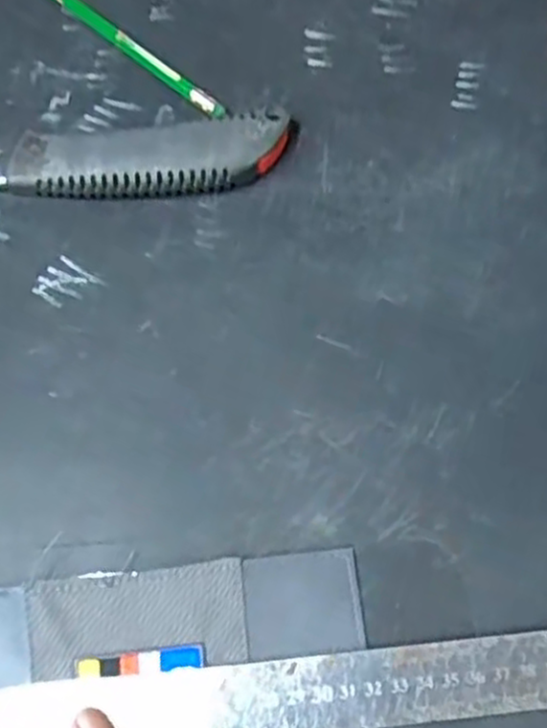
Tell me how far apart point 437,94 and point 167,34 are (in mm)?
139

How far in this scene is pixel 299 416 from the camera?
0.328 metres

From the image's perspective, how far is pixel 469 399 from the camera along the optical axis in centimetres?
33.1

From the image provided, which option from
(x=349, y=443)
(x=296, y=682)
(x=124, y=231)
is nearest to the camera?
(x=296, y=682)

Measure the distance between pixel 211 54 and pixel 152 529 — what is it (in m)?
0.238

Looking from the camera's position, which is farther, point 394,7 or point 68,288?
point 394,7

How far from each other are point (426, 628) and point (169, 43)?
30.3 centimetres

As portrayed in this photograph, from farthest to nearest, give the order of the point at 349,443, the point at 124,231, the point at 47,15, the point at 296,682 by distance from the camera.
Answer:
the point at 47,15
the point at 124,231
the point at 349,443
the point at 296,682

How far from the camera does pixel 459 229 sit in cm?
35.4

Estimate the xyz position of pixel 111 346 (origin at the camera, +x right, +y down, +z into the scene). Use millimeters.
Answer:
(-71, -8, 341)

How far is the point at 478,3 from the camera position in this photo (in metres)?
0.410

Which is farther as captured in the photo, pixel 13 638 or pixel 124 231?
pixel 124 231

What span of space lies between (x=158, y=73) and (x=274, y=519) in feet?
0.745

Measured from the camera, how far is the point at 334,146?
0.375m

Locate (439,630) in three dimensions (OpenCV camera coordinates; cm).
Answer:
(6.6, 10.5, 29.5)

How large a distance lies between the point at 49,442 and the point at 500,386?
19.5 cm

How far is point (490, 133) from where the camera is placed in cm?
37.2

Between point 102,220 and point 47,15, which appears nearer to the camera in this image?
point 102,220

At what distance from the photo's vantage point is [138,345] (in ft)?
1.117

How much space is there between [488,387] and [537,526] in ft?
0.206

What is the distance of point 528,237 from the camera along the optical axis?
0.352 meters

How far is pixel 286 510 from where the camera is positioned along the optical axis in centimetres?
31.4

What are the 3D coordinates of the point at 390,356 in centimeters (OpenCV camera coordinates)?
(5.2, -0.3, 33.7)
